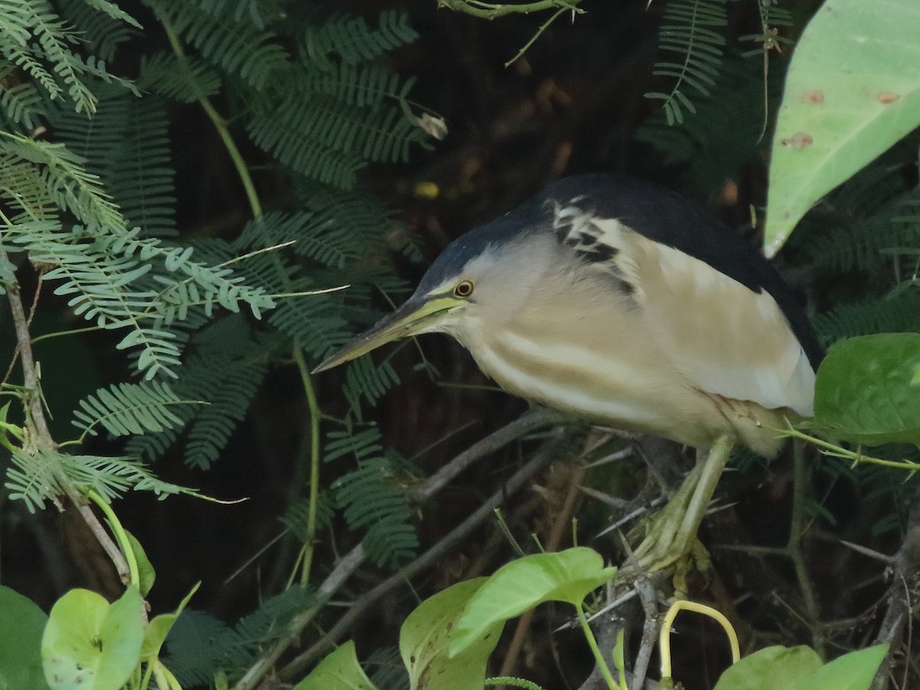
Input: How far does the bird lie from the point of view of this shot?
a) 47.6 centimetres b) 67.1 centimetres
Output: b
